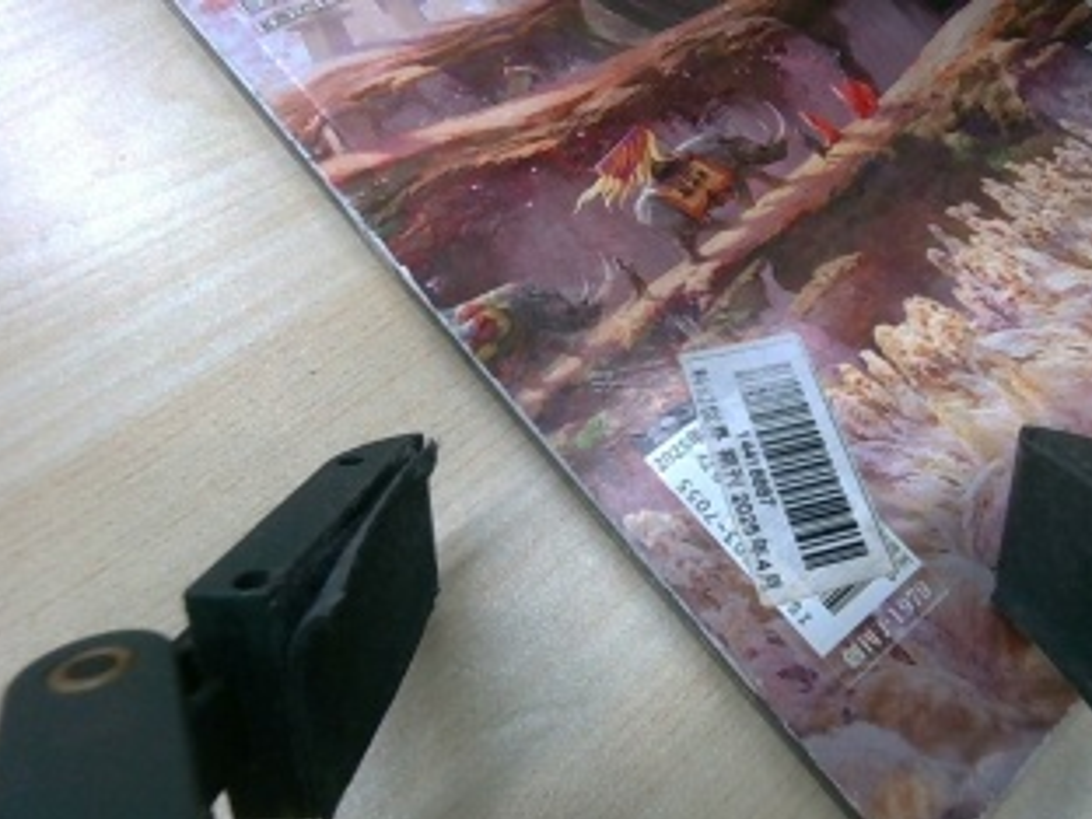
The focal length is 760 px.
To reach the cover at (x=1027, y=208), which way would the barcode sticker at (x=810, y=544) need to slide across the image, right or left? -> right
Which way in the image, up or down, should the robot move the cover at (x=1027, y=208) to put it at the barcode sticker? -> down
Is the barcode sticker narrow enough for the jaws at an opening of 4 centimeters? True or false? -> true
